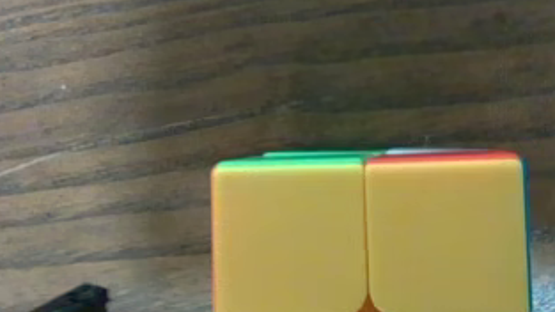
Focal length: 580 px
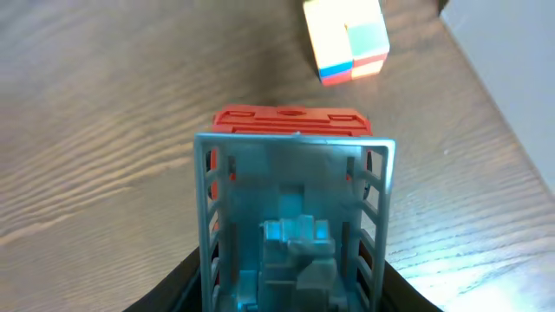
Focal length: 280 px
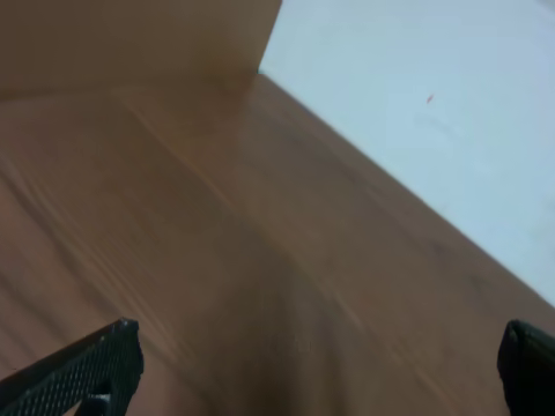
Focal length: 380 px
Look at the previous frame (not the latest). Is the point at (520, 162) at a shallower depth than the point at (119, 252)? yes
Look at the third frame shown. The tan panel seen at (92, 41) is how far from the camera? Roughly 53.3 centimetres.
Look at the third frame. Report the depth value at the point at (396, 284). I'd estimate 51.2 centimetres.
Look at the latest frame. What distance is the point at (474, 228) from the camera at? Depth: 65.5 centimetres.
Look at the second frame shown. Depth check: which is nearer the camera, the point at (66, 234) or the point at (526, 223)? The point at (526, 223) is nearer.
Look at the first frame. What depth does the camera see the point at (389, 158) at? I'd say 8.9 centimetres.
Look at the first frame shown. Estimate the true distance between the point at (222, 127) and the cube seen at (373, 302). Just about 7.1 centimetres.
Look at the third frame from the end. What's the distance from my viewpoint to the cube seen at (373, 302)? Roughly 8.8 centimetres from the viewpoint.
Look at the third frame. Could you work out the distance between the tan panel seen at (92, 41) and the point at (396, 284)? Straight line: 53.3 centimetres.
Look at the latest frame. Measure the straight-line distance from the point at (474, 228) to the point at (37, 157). About 67.2 centimetres, straight-line.
